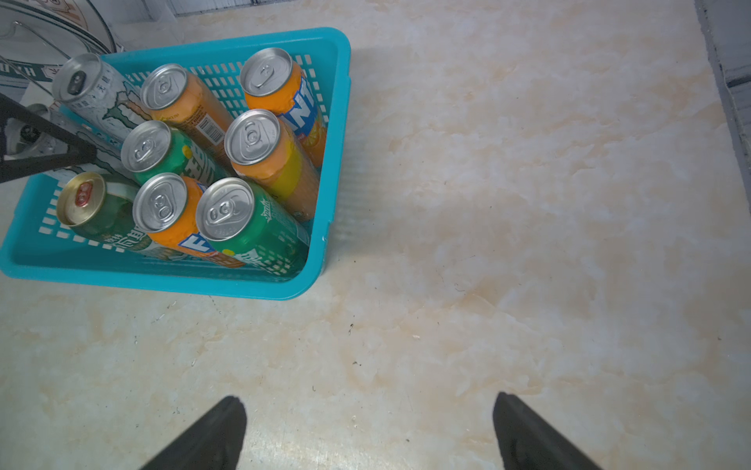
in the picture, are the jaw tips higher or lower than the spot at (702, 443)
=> The jaw tips are higher in the picture.
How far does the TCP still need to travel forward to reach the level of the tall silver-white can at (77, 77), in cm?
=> Looks like 22.7 cm.
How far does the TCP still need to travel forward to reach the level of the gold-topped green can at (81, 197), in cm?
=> Looks like 18.2 cm.
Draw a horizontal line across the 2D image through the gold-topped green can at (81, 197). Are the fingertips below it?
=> Yes.
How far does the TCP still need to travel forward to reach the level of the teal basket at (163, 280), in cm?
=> Looks like 12.9 cm.
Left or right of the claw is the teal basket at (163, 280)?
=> Left.
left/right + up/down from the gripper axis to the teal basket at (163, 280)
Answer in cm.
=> Move 18.2 cm left and 3.7 cm down.
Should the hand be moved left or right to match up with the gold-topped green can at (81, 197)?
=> left
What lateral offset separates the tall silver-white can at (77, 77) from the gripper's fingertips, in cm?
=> Roughly 28.2 cm left.
